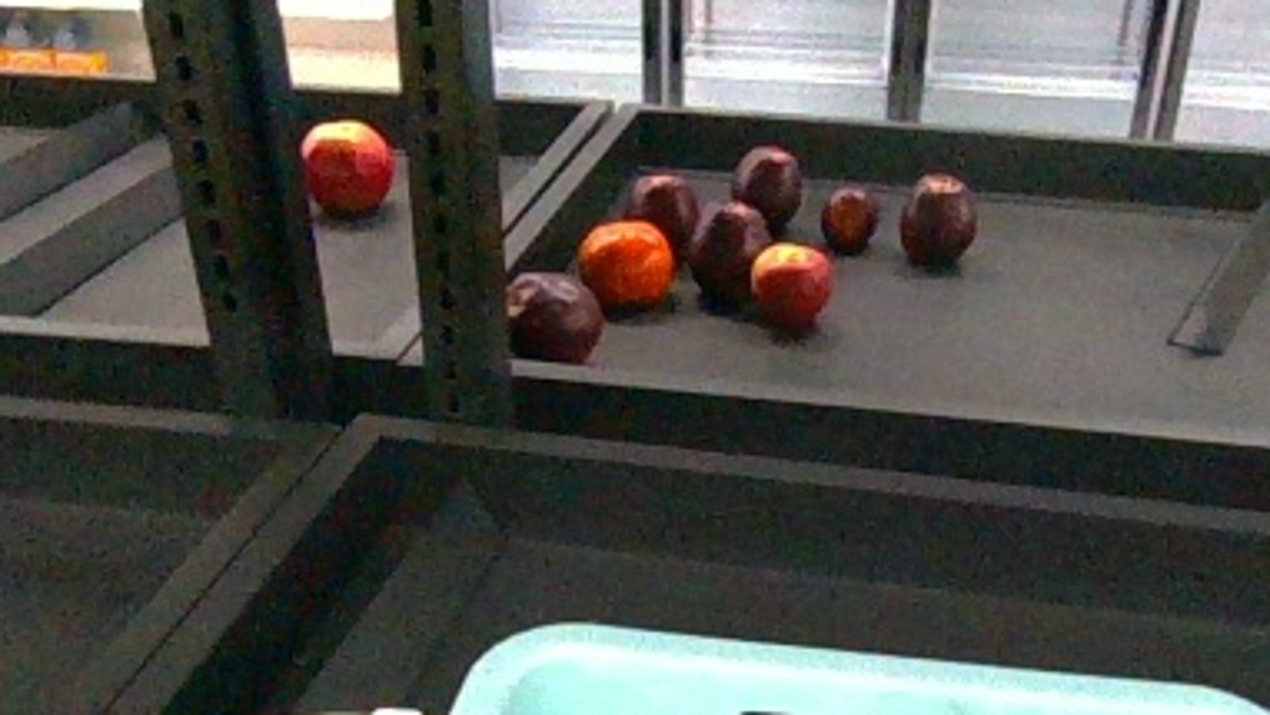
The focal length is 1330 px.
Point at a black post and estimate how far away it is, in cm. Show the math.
Pixel: (473, 294)
Edge pixels: (403, 78), (492, 72)
Apparent span = √((492 - 403)² + (78 - 72)²) = 89 px
Real span ≈ 5.1 cm
Depth = focal length · real span / apparent span = 1330 · 5.1 / 89 = 76.2 cm
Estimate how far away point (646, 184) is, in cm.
134.4
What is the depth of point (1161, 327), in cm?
125.4
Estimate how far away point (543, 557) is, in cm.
87.7
